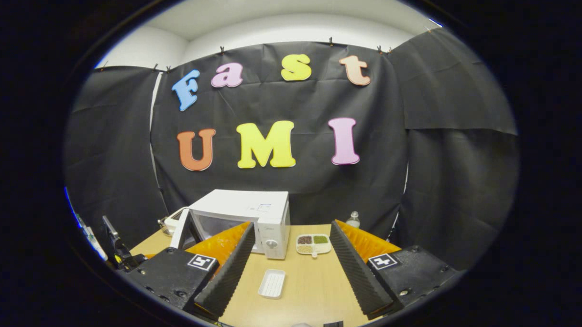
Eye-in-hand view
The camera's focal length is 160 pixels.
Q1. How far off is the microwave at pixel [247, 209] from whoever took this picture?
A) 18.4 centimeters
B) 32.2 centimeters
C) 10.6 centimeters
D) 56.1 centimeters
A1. D

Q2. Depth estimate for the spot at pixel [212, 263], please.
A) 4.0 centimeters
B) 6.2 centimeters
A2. B

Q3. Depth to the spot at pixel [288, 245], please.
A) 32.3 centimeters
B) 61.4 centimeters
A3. B

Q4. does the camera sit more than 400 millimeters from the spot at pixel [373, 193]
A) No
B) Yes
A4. B

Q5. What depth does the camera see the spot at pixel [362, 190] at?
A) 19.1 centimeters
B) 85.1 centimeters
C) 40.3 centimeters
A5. B

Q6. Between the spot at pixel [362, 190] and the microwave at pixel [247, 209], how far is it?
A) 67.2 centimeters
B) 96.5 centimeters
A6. A

